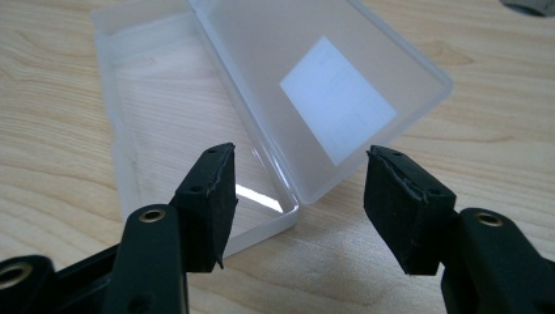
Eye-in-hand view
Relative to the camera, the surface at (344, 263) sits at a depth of 13 cm.
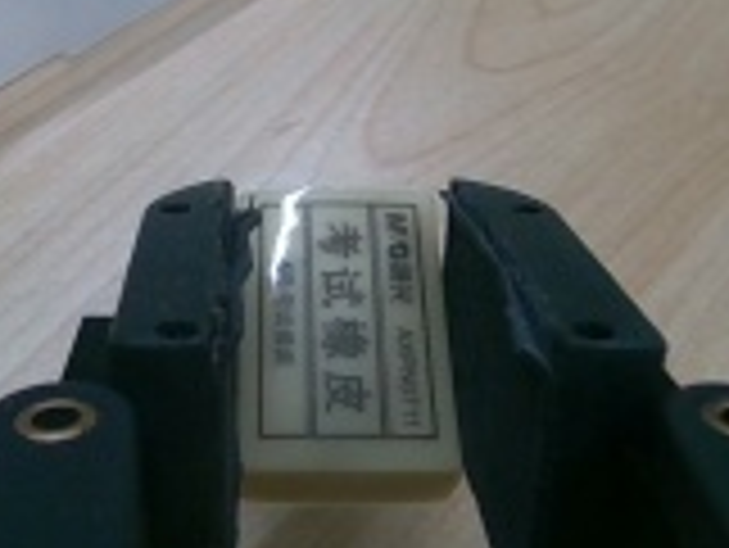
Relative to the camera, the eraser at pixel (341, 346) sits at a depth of 10 cm.
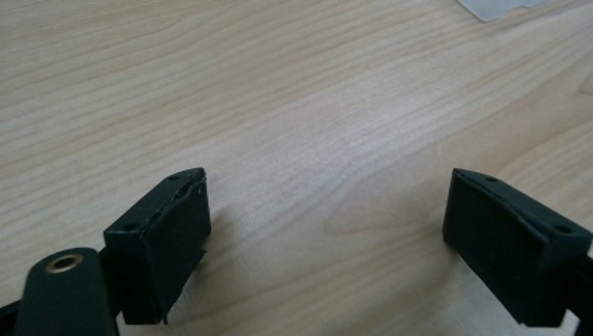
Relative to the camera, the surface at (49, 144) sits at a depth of 12 cm.
